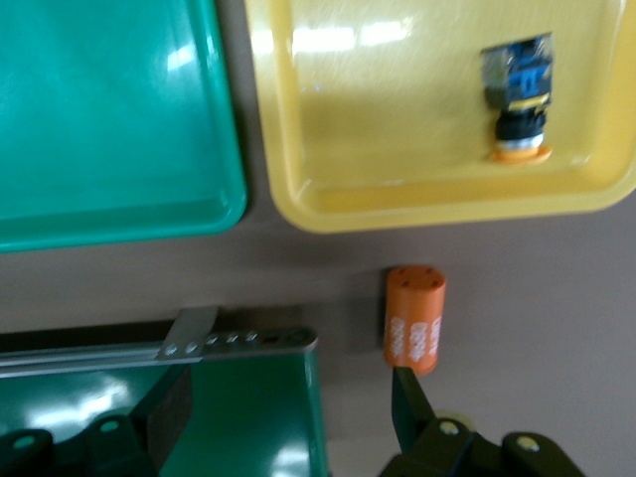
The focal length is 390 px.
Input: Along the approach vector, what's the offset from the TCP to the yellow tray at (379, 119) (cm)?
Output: approx. 12.8 centimetres
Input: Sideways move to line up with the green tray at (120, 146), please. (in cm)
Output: 13.4 centimetres to the left
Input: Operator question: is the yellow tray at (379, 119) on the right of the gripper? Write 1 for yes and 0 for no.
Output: 1
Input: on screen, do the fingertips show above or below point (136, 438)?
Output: above
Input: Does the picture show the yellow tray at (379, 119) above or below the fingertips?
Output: above
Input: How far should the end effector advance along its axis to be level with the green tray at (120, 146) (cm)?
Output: approx. 13.1 centimetres
